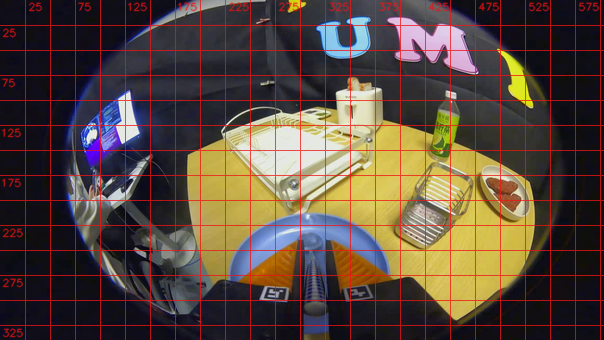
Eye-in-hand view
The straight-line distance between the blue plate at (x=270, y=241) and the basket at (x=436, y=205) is 220 mm.
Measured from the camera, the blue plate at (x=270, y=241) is 219 mm away.
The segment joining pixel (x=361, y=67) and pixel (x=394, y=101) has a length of 237 mm.
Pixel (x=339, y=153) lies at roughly 309 mm from the camera.
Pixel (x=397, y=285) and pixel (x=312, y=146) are 442 mm apart.
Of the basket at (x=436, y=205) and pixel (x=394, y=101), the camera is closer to the basket at (x=436, y=205).
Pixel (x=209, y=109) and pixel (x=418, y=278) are 1200 mm apart.
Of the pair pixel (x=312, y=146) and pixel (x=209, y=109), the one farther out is pixel (x=209, y=109).
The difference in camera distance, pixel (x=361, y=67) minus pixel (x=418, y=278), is 461 mm.
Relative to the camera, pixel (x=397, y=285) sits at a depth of 55 mm.
